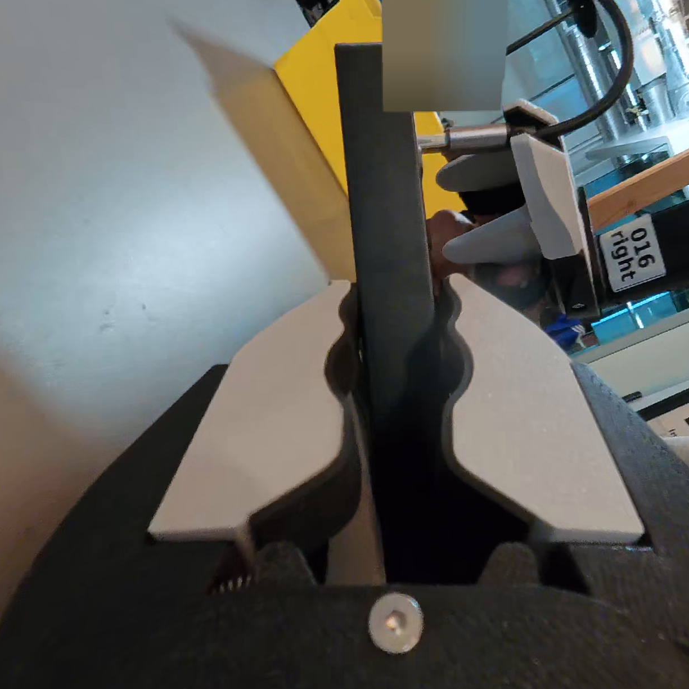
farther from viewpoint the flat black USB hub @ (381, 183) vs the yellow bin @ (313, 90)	the yellow bin
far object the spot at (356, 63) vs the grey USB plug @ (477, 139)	the grey USB plug @ (477, 139)
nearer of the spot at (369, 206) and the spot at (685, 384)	the spot at (369, 206)
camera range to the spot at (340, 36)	351mm
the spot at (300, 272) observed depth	265mm
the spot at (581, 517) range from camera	62mm
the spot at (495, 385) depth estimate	85mm
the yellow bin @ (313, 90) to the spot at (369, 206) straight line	314mm
